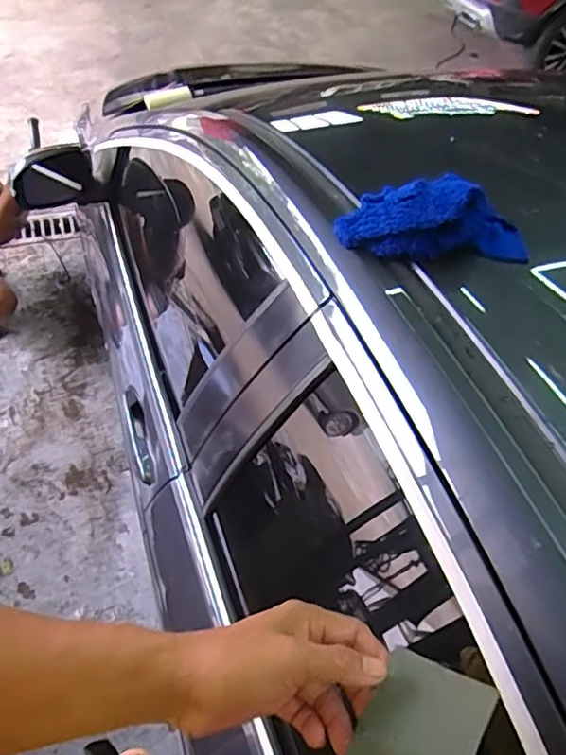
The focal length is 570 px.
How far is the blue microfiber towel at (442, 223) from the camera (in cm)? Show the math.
Endpoints: (333, 226), (518, 231)
Actual size ≈ 21.5 cm
Apparent size = √((518 - 333)² + (231 - 226)²) = 185 px
Distance from the camera = focal length × actual size / apparent size = 570 × 21.5 / 185 = 66.2 cm
